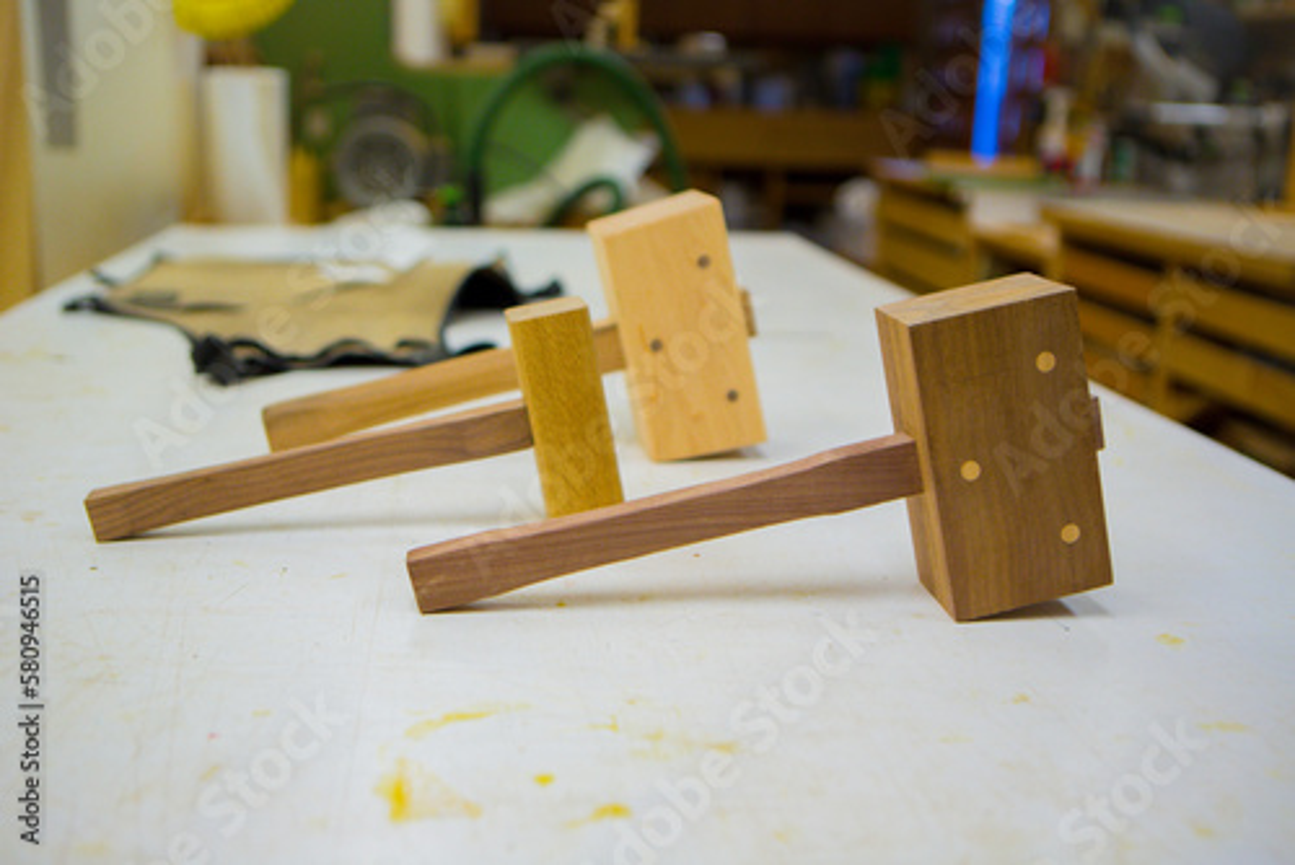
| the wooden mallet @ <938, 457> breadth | 0.159 m. |
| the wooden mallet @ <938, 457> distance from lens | 0.891 m. |
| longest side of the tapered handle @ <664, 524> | 0.261 m. |
